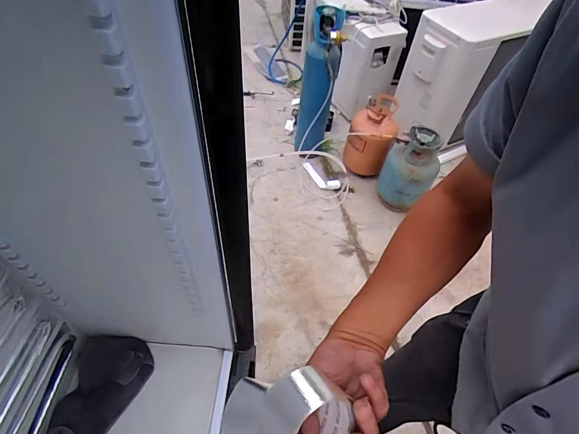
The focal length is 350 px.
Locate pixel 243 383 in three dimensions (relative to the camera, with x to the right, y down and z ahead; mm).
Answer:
(-52, 188, 397)

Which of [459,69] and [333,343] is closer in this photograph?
[333,343]

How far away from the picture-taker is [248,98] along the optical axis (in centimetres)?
244.8

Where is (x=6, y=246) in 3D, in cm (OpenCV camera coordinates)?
(-49.9, 5.1, 61.9)

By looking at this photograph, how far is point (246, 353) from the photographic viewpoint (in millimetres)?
1028

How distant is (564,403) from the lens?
0.24 m

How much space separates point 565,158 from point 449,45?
1.49 m

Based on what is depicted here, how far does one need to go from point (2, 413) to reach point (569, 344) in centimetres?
99.9

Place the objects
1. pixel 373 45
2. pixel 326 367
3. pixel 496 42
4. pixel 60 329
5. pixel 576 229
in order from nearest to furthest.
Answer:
pixel 576 229, pixel 326 367, pixel 60 329, pixel 496 42, pixel 373 45

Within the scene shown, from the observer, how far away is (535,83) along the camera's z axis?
22.5 centimetres

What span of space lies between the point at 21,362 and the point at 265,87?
2420mm

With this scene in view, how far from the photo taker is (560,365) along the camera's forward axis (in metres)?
0.23

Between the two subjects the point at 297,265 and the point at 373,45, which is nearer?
the point at 297,265

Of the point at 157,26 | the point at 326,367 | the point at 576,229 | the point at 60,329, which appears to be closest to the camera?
the point at 576,229

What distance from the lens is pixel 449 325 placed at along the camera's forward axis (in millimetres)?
588

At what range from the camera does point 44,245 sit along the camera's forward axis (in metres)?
0.65

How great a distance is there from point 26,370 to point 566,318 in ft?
3.27

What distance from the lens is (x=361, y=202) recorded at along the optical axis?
181.6cm

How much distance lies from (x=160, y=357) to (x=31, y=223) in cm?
53.9

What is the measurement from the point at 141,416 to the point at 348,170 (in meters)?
1.44

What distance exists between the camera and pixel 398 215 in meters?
1.74

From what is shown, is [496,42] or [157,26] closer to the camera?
[157,26]

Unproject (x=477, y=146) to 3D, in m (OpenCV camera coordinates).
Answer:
(0.179, -0.067, 0.334)
